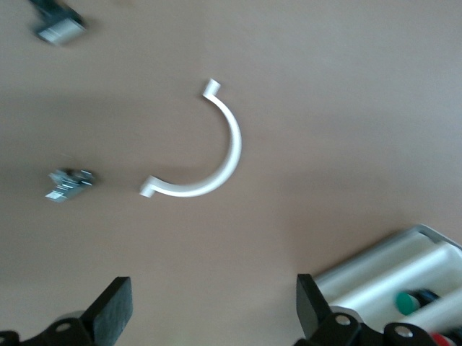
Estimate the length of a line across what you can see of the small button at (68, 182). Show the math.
True size ≈ 4.0 cm
Edge pixels: (61, 169), (74, 194)
Size in pixels = √((74 - 61)² + (194 - 169)²) = 28 px
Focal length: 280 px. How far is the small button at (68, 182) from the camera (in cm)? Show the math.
Depth = focal length · true size / size in pixels = 280 · 4.0 / 28 = 40.0 cm
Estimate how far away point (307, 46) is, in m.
0.40
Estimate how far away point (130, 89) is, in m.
0.38
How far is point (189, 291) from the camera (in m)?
0.52
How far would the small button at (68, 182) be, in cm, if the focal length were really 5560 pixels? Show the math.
Depth = focal length · true size / size in pixels = 5560 · 4.0 / 28 = 794.3 cm
